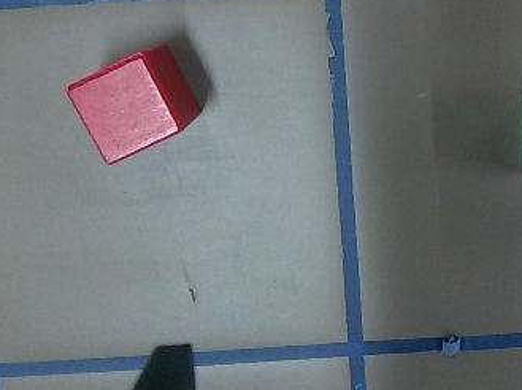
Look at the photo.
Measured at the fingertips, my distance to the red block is 28 centimetres.
